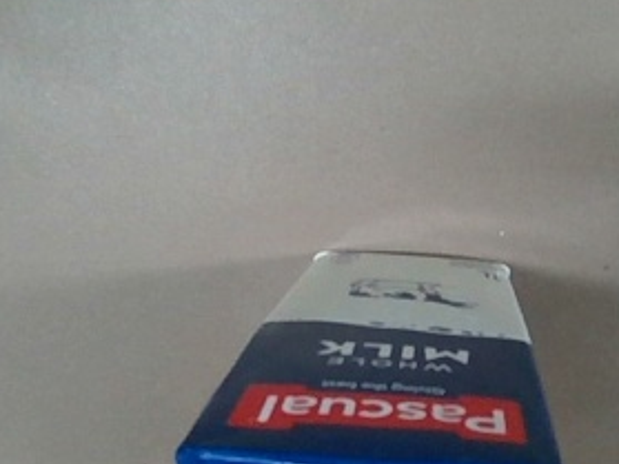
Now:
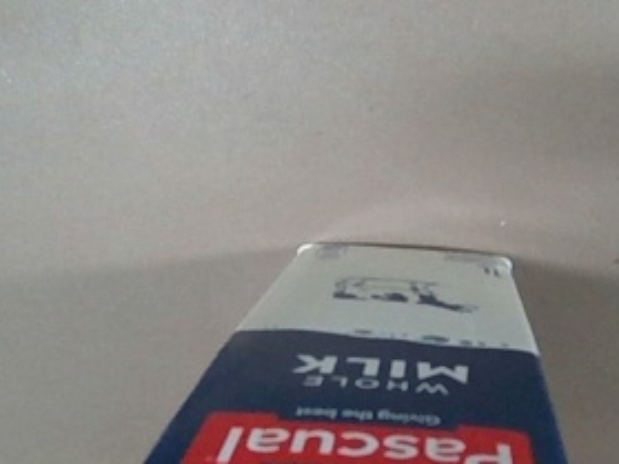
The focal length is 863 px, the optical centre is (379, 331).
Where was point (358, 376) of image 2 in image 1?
[374, 357]
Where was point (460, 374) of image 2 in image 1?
[462, 356]
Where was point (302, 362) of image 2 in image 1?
[325, 347]
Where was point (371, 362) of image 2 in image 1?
[385, 347]
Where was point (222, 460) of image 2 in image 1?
[262, 420]
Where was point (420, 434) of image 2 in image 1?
[428, 401]
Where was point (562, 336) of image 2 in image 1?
[555, 336]
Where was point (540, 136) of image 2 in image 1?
[535, 154]
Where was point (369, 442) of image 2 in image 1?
[384, 407]
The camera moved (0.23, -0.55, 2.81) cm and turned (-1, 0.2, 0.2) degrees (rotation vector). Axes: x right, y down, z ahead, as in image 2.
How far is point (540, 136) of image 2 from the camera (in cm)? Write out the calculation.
Same point in image 1: (535, 154)
Lens distortion: small
With the camera's turn undone = (535, 154) rotated by (1, -0.2, -0.2) degrees = (532, 138)
Disparity in x = 532 - 540 = -8 px, too small to triangulate
Estimated depth: about 28.7 cm
